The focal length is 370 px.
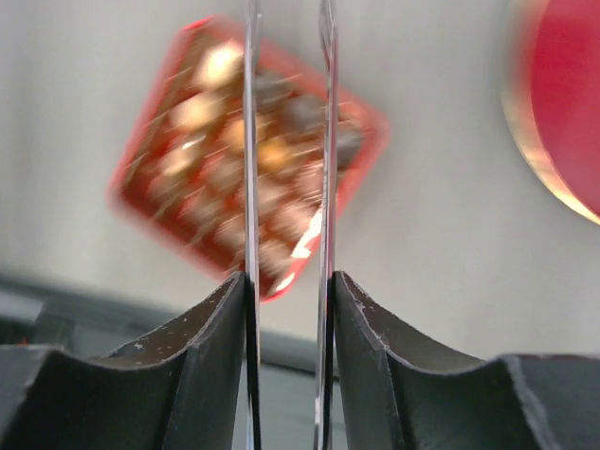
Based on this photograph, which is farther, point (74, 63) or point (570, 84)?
point (74, 63)

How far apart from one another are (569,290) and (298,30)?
0.339 m

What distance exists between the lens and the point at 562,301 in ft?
1.084

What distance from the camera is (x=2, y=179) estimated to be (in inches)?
16.70

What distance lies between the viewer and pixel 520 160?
32.1 centimetres

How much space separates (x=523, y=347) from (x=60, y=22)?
563 mm

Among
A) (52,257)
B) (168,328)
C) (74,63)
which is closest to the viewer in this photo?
(168,328)

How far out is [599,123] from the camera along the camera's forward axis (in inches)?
11.93

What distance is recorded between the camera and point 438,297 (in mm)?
351

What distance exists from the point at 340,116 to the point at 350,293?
23.1 centimetres

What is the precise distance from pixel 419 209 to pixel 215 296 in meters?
0.270

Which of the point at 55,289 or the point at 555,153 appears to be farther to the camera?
the point at 55,289

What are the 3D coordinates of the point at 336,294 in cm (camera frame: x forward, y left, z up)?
(12.8, -1.2, -2.4)

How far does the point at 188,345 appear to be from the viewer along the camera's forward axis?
0.075 metres

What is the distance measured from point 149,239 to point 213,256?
0.101 metres

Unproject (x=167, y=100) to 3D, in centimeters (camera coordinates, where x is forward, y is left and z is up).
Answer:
(32.8, 11.8, 11.0)

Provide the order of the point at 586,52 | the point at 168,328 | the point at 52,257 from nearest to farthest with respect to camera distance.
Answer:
1. the point at 168,328
2. the point at 586,52
3. the point at 52,257

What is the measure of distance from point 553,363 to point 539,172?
322mm

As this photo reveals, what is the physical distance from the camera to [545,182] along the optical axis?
0.300 m

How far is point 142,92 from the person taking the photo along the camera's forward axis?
1.237 feet

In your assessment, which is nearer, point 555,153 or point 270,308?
point 555,153

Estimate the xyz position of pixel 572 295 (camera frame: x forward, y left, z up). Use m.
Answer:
(0.328, -0.244, -0.063)

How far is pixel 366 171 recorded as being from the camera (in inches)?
13.67
